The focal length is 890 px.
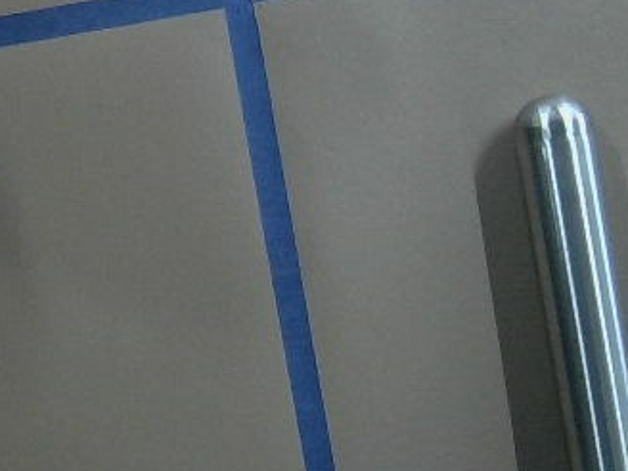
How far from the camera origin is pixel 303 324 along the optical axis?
0.30 meters

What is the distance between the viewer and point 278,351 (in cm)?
29.9

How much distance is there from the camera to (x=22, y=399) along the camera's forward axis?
30.0 centimetres

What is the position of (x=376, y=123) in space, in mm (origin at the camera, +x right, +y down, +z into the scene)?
(20, -37, 290)

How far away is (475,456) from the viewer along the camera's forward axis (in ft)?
1.00

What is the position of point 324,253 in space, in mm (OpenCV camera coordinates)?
(3, 6, 295)

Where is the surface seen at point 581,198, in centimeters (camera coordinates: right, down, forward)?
(8.2, -1.2, 27.8)

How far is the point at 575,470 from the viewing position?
295mm

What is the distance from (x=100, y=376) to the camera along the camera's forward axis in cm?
29.9

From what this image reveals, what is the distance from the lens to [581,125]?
276 mm

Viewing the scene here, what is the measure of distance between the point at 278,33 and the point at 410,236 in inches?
3.11

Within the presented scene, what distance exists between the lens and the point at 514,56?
28.7 centimetres

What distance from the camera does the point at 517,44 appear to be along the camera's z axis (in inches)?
11.29

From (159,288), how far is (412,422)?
9.6 cm

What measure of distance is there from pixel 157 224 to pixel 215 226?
0.062 ft

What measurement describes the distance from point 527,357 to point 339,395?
0.209 feet

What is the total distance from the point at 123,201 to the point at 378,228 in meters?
0.08

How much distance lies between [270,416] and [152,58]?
12.5 cm
